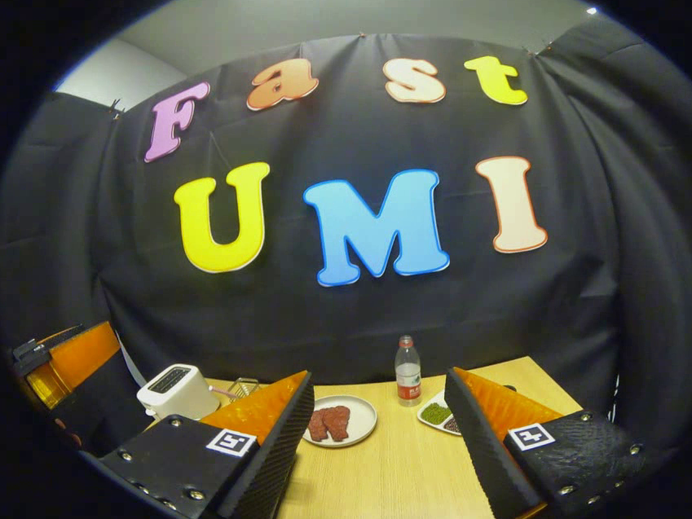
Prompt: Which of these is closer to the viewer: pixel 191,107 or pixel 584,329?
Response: pixel 584,329

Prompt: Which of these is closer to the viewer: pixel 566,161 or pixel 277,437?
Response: pixel 277,437

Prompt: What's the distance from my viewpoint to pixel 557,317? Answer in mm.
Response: 573

